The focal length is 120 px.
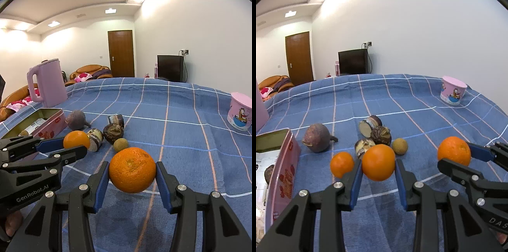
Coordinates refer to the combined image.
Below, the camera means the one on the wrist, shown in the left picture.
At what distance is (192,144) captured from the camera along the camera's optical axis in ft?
0.636

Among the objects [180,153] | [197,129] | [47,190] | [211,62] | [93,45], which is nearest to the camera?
[47,190]

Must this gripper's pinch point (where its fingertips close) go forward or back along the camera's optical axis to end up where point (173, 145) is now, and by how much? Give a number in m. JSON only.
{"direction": "forward", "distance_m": 0.075}

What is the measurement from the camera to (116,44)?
3560mm

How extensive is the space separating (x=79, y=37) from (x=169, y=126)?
4.656 m

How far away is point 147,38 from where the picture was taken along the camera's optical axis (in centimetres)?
246.3

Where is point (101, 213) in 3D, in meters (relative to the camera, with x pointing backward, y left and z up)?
(-0.111, 0.030, -0.103)

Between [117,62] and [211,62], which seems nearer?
[211,62]

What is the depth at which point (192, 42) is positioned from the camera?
106.7cm

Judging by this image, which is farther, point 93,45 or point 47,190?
point 93,45

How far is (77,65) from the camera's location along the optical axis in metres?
3.655

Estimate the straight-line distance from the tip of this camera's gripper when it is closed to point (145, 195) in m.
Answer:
0.046

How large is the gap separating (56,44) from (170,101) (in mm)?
4817

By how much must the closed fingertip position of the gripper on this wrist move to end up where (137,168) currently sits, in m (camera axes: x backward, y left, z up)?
(0.029, -0.003, 0.008)

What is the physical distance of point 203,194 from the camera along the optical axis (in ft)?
0.201

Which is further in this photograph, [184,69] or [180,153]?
[184,69]

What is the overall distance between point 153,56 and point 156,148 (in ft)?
9.413

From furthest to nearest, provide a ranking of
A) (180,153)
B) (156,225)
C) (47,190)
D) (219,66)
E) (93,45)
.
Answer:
(93,45) > (219,66) > (180,153) > (156,225) > (47,190)

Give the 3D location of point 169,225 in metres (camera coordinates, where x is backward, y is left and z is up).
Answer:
(-0.089, -0.047, -0.109)

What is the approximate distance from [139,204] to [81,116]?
21.6 cm

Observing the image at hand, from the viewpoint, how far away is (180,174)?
14.7cm

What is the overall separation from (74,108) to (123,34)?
4430 mm

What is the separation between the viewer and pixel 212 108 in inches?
12.26

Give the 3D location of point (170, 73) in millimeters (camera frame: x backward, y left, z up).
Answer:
(-1610, -675, 824)

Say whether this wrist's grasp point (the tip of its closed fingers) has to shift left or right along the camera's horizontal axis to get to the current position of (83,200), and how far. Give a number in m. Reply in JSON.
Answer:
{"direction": "left", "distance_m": 0.034}

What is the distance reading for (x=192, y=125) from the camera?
0.247m

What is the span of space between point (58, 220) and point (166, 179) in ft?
0.273
